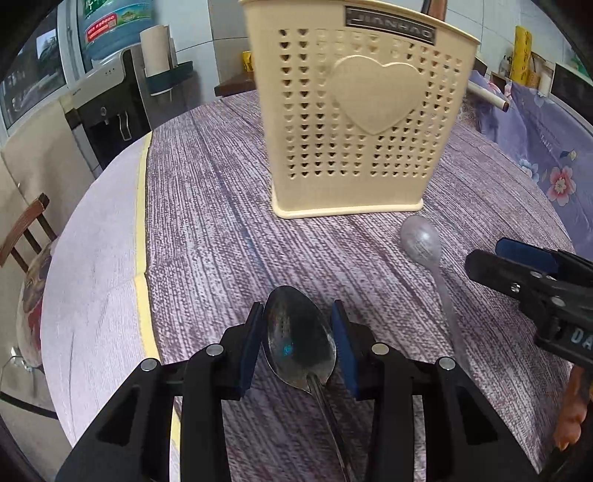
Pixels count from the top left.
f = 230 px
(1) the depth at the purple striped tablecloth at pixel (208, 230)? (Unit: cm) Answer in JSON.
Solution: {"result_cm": 16.9}
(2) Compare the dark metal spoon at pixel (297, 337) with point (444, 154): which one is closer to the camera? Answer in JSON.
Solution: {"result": "dark metal spoon at pixel (297, 337)"}
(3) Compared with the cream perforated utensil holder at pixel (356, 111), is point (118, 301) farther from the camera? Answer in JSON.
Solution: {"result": true}
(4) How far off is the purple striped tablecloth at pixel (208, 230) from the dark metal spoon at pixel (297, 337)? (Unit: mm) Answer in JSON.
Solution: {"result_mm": 112}
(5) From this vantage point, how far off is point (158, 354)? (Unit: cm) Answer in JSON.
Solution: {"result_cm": 11.0}
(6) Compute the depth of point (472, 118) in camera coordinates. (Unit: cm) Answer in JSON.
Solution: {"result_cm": 50.0}
